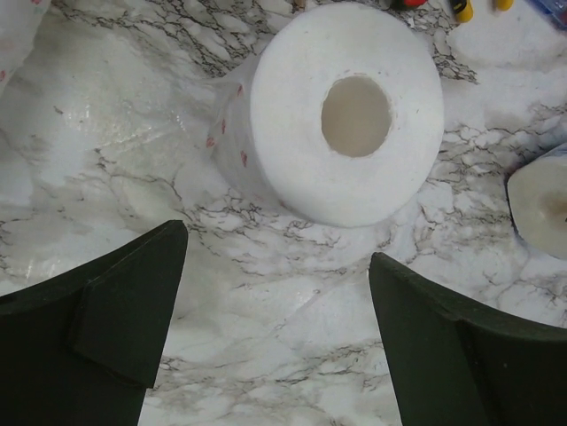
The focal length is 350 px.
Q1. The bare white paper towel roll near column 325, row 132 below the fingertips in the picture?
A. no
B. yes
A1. A. no

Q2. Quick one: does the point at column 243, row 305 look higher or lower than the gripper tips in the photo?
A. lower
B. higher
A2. A. lower

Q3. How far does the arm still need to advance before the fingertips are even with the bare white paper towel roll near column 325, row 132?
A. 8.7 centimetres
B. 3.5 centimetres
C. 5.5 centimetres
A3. C. 5.5 centimetres

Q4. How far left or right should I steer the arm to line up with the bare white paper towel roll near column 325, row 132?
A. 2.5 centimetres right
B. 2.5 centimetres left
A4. A. 2.5 centimetres right

